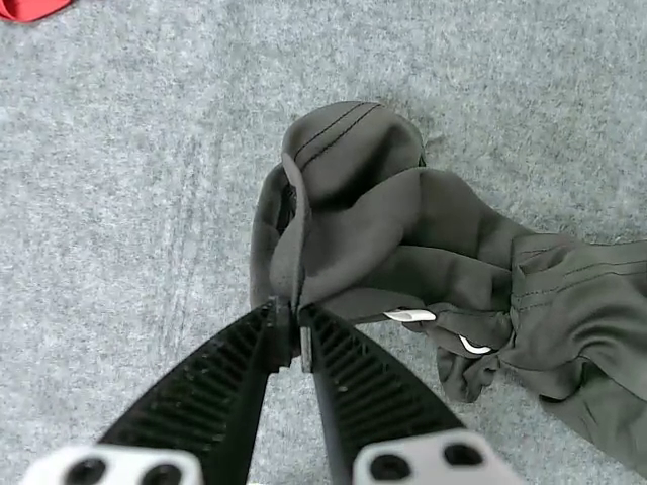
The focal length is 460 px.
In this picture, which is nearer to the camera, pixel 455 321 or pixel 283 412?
pixel 455 321

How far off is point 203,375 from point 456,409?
0.23 metres

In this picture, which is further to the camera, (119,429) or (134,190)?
(134,190)

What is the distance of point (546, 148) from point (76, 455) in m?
0.27

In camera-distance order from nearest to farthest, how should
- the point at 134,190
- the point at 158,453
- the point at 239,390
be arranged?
1. the point at 158,453
2. the point at 239,390
3. the point at 134,190

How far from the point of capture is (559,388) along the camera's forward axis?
0.25m

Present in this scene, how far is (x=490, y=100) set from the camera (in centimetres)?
26.2

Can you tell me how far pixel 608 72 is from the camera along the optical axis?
10.28 inches

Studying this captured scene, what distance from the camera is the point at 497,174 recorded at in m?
0.27

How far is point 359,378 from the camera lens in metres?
0.10

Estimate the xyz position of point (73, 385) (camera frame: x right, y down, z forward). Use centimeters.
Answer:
(-14.4, 9.0, 27.9)

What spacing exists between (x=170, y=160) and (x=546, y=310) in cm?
21.8

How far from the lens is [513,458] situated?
29.0cm

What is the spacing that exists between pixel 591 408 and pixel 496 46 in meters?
0.20

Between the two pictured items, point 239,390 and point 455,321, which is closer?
point 239,390

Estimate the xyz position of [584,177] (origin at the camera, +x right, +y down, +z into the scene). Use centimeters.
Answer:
(15.9, -3.5, 26.8)

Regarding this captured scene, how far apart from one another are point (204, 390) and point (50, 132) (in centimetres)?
22.4

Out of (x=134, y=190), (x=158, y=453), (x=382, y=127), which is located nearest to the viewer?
(x=158, y=453)

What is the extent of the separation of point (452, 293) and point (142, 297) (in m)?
0.18

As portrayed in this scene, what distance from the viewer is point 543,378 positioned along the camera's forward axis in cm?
24.9

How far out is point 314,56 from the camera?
10.07 inches

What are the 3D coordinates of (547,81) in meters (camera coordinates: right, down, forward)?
(0.134, -0.088, 0.261)

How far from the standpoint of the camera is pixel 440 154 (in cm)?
26.4
